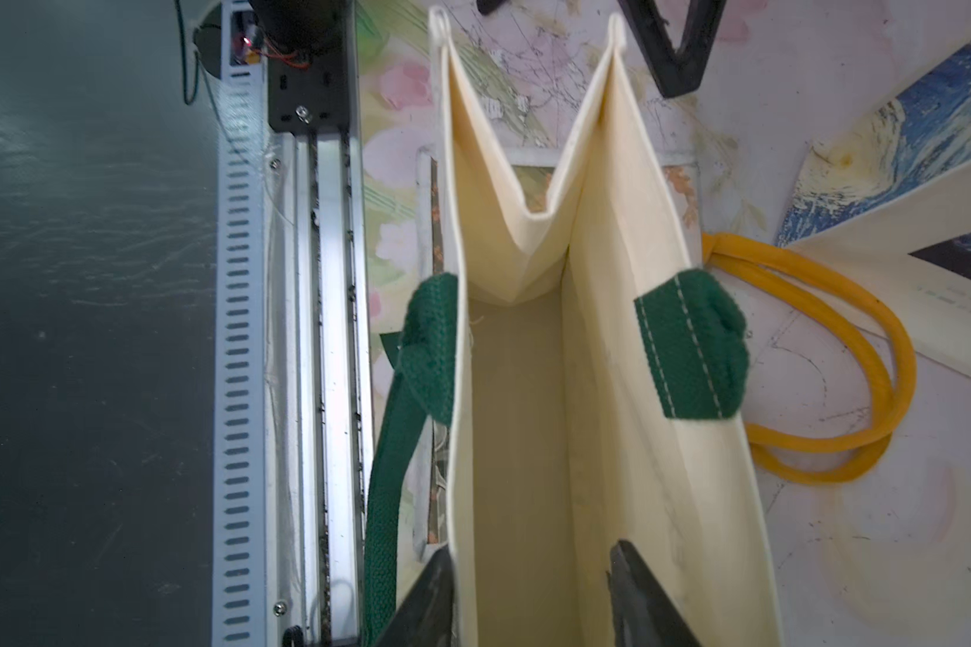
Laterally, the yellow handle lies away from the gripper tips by 184mm right.
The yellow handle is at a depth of 344mm.
